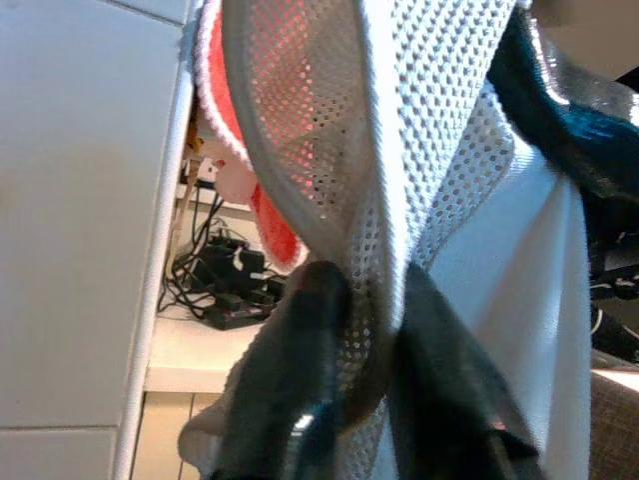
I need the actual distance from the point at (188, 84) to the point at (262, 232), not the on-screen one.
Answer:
I get 20.4 cm.
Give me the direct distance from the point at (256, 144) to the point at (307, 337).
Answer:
Roughly 6.5 cm.
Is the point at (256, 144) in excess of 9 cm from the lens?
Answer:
Yes.
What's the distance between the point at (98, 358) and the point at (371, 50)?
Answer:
It's about 30.4 cm.
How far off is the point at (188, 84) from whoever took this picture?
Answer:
It's about 29.2 cm away.
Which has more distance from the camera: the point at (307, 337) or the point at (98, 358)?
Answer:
Looks like the point at (98, 358).
